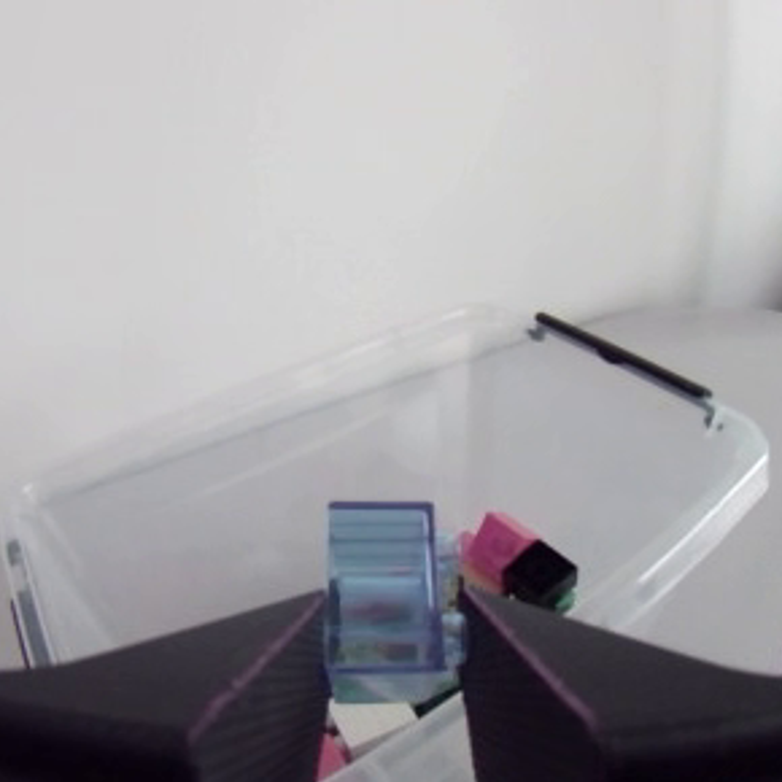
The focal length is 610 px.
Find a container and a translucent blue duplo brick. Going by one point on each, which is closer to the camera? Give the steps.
Container: at (640, 443), depth ≈ 28.2 cm
Translucent blue duplo brick: at (386, 583), depth ≈ 10.3 cm
Comparison: 10.3 < 28.2
Closer: translucent blue duplo brick
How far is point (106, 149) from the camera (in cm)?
38.2
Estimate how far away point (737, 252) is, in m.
0.868
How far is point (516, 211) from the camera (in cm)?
60.8
